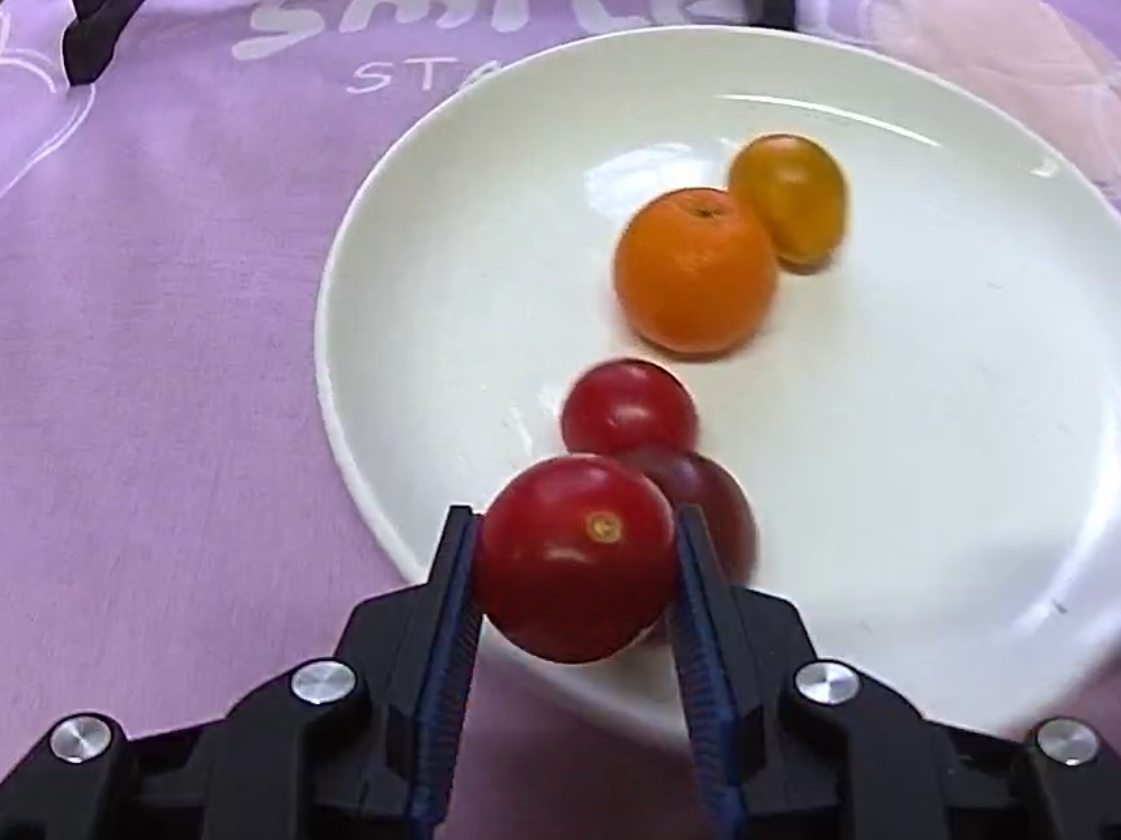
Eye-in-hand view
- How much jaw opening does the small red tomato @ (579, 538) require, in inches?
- 1 in
